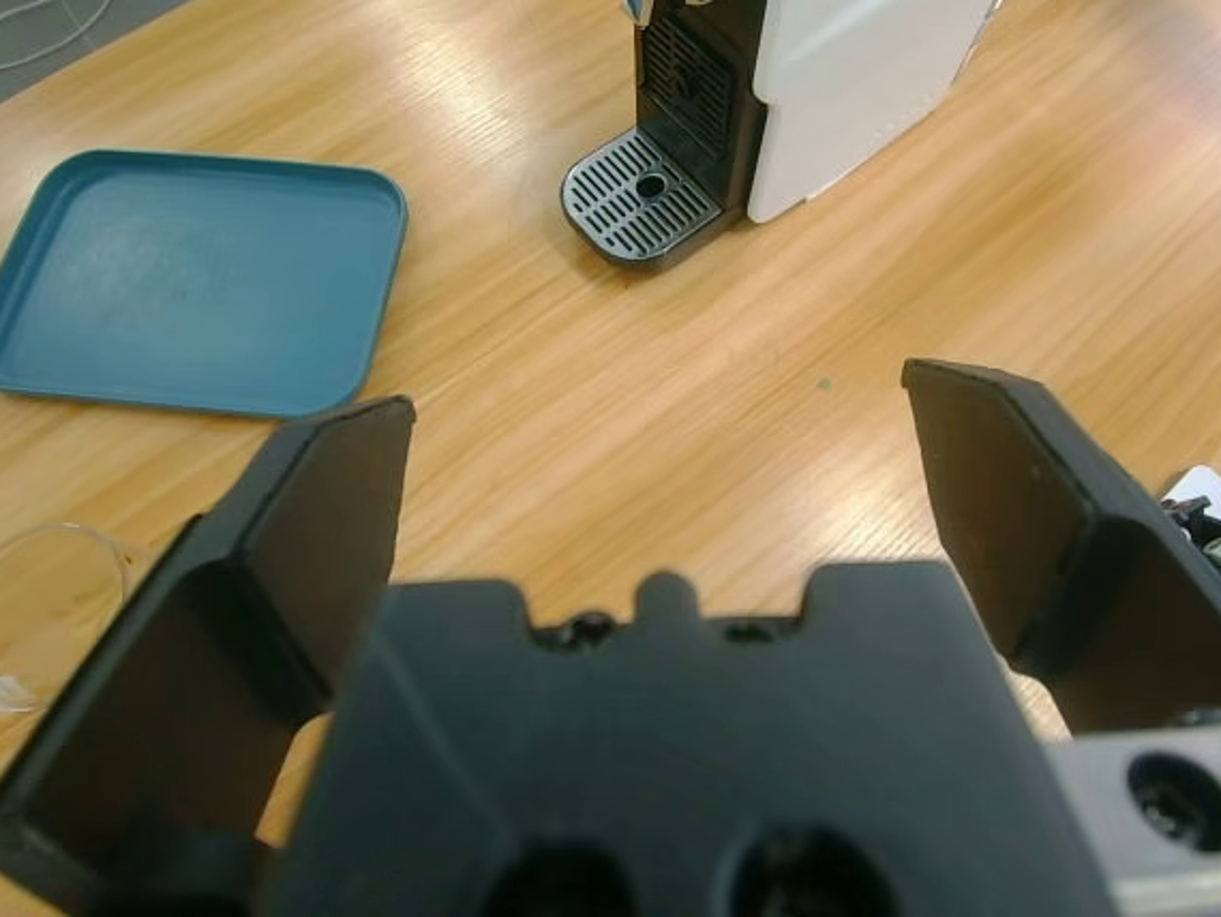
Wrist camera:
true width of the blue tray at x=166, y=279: 24 centimeters.
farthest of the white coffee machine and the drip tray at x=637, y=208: The drip tray.
